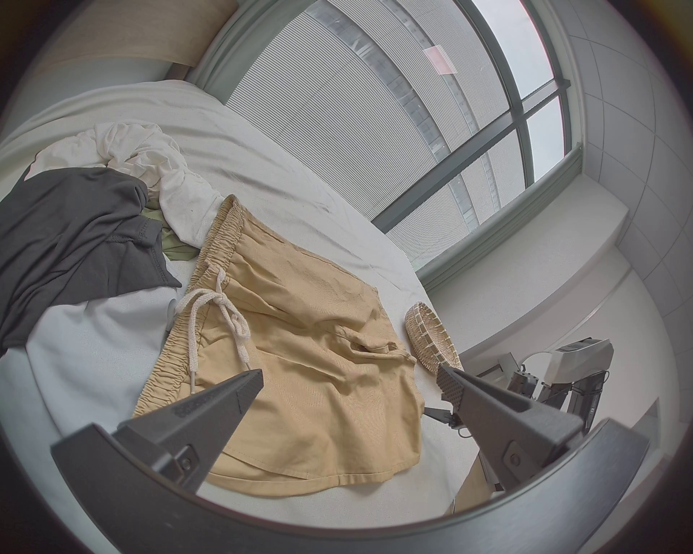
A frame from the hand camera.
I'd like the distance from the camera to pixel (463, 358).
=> ~74.0 inches.
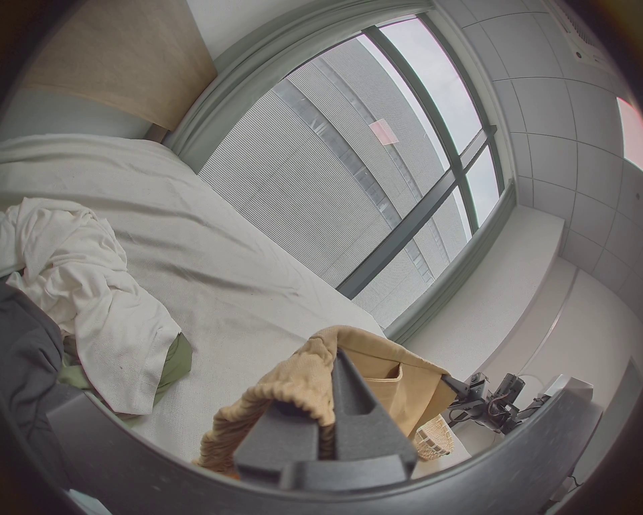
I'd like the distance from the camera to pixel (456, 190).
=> ~54.4 inches.
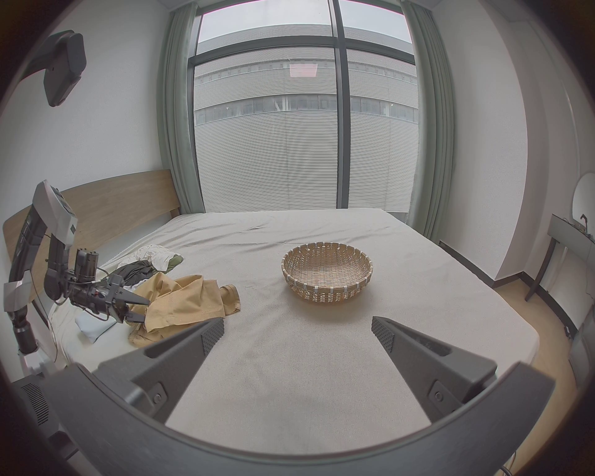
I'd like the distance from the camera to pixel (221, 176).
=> ~55.0 inches.
